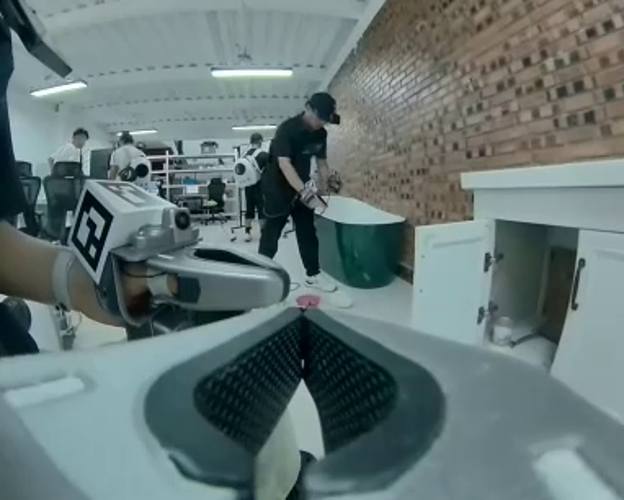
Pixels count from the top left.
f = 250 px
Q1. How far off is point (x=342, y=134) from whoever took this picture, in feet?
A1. 10.2 feet.

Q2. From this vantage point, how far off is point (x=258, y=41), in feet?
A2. 8.7 feet.

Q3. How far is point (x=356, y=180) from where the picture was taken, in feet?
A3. Estimated at 9.3 feet.

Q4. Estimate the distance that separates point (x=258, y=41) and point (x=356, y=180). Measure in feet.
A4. Looks like 8.2 feet.

